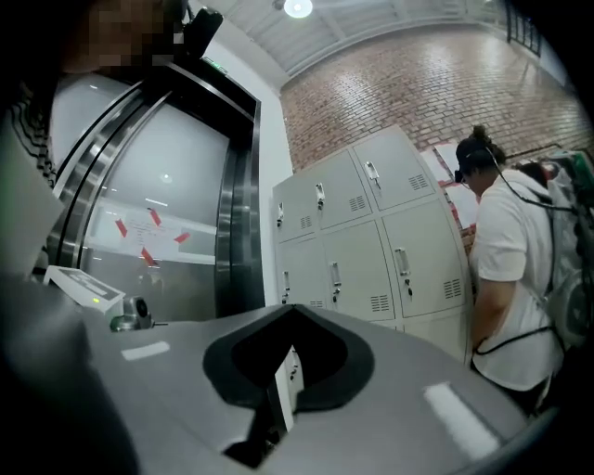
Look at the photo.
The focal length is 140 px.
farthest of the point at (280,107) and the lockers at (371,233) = The point at (280,107)
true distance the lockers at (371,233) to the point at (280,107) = 272.3 centimeters
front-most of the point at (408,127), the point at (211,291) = The point at (211,291)
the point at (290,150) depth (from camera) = 158.2 centimeters
